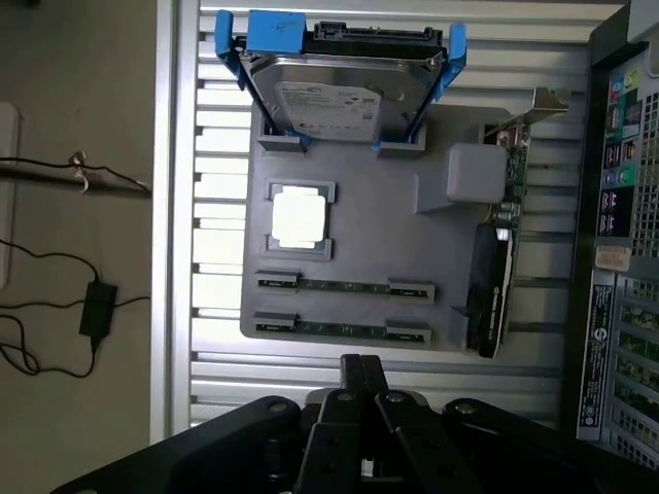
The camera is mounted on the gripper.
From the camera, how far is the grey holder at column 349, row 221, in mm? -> It's 339 mm away.
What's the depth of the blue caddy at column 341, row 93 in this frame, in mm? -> Looks like 226 mm.
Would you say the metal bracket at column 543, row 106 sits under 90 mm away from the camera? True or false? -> False.
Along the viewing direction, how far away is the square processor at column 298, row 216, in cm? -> 32.8 cm from the camera.
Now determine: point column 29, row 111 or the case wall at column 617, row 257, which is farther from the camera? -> My answer is point column 29, row 111.
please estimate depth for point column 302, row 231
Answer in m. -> Estimated at 0.328 m.
